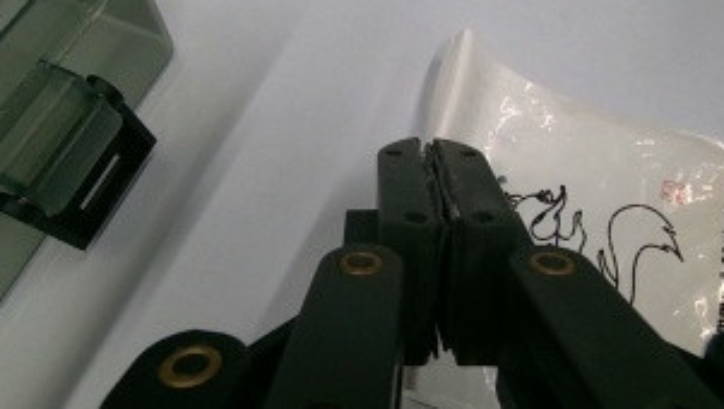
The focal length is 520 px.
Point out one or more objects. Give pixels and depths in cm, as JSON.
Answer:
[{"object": "bag", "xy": [616, 198], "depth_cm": 11.9}]

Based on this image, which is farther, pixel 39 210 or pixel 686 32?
pixel 686 32

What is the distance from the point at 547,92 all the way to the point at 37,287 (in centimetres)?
12.0

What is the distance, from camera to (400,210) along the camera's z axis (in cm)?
7.2

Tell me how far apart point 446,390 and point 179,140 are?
0.255 ft

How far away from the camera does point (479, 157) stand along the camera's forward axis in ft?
0.286

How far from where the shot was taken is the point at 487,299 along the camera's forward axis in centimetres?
6.8

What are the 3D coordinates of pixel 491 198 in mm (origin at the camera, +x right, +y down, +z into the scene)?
(19, -1, 75)

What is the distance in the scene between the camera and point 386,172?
0.272 feet

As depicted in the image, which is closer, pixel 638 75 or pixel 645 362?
pixel 645 362

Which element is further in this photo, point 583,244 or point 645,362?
point 583,244

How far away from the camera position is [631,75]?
13.0 centimetres

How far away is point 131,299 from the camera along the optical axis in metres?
0.107

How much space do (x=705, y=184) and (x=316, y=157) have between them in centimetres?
9.4

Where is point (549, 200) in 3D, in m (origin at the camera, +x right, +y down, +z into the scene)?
(0.043, -0.001, 0.118)

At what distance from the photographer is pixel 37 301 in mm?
106

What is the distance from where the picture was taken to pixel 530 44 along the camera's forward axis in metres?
0.131
